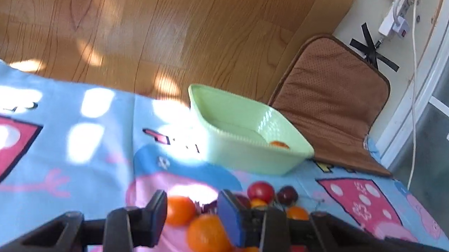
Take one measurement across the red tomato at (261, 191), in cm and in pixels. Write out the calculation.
Actual size ≈ 3.1 cm
Opposite edges: (247, 188), (274, 194)
Size in the image = sqrt((274 - 247)^2 + (194 - 188)^2) = 28 px
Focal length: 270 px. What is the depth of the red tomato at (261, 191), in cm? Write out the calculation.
Distance from the camera = focal length * actual size / size in the image = 270 * 3.1 / 28 = 29.9 cm
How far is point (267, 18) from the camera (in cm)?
44.5
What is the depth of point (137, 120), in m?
0.362
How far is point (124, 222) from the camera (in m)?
0.090
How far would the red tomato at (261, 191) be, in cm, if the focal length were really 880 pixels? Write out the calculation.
Distance from the camera = focal length * actual size / size in the image = 880 * 3.1 / 28 = 97.4 cm
